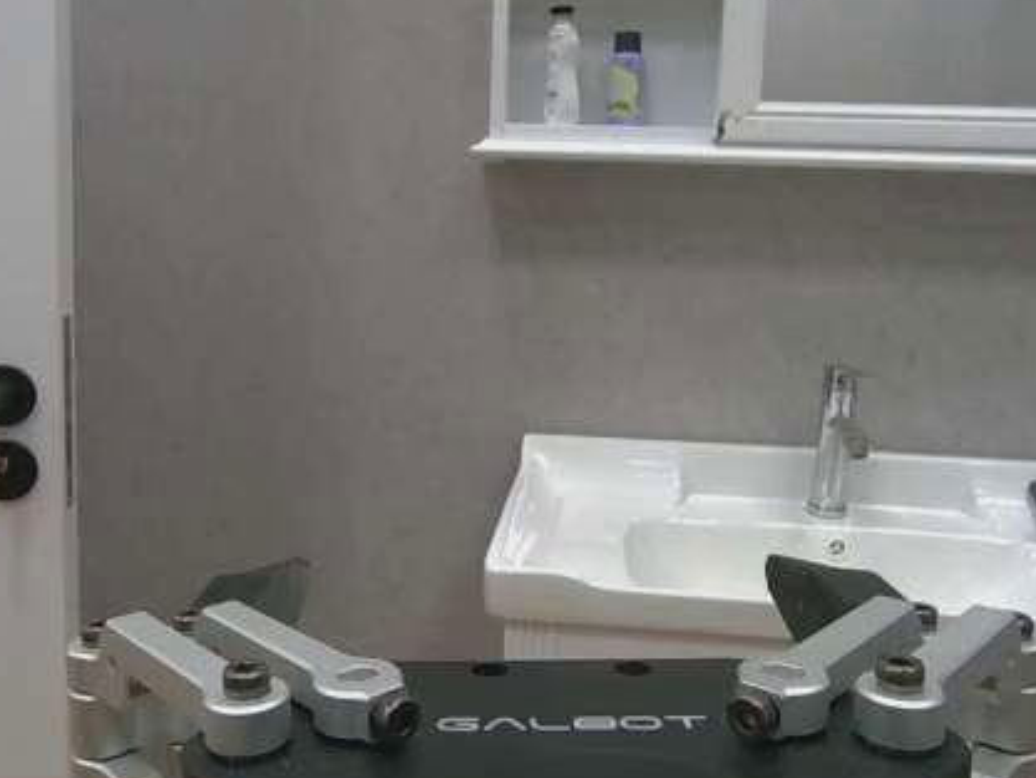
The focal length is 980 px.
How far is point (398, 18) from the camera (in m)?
1.258
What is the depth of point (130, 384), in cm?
136.2
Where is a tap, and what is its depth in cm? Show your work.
Location: (840, 438)
Edge pixels: (832, 517), (853, 372)
Span in pixels = sqrt((853 - 832)^2 + (517 - 372)^2) = 147 px
Physical span: about 18.0 cm
Depth = focal length * physical span / span in pixels = 980 * 18.0 / 147 = 120.0 cm
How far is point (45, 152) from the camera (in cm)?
75.8
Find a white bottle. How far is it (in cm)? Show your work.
Location: (565, 33)
Edge pixels: (562, 6), (562, 123)
Span in pixels = 123 - 6 = 117 px
Physical span: about 14.2 cm
Depth = focal length * physical span / span in pixels = 980 * 14.2 / 117 = 118.9 cm
